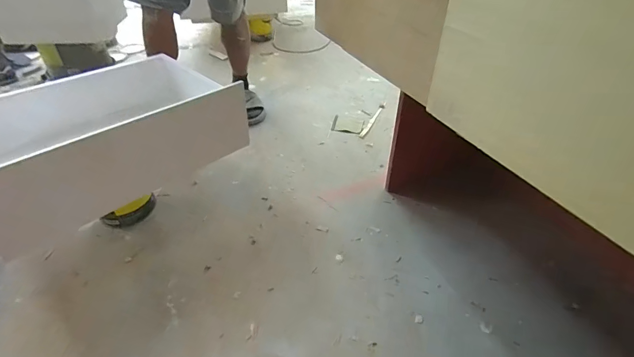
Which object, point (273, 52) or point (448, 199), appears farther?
point (273, 52)

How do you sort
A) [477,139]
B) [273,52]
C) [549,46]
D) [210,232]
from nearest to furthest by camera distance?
[549,46], [477,139], [210,232], [273,52]

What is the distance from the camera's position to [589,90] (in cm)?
42.5

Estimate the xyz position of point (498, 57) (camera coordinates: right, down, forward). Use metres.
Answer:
(0.276, -0.184, 0.518)

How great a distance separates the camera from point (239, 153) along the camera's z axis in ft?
4.12

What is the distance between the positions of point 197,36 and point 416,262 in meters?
1.86

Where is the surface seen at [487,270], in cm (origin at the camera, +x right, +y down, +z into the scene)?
(44.2, 23.9, 87.9)

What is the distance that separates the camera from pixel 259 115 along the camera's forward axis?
1426mm

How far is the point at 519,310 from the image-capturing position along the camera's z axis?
2.566 feet

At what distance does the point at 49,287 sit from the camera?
832mm

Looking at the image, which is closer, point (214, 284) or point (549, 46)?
point (549, 46)

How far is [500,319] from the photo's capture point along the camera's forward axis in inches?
30.77

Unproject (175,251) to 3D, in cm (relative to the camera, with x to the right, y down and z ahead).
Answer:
(-38.9, 20.1, 93.4)

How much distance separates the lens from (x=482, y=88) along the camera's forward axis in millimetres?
542

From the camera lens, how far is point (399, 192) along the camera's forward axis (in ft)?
3.60

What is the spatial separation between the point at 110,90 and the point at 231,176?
0.44 meters

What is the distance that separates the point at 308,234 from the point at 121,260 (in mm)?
507

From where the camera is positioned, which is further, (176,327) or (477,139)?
(176,327)

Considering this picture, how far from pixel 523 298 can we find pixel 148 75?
119.0 cm

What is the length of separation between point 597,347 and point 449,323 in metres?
0.33

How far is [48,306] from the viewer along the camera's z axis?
0.80 m

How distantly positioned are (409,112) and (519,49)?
1.940ft

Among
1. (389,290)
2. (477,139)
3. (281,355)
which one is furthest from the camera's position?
(389,290)
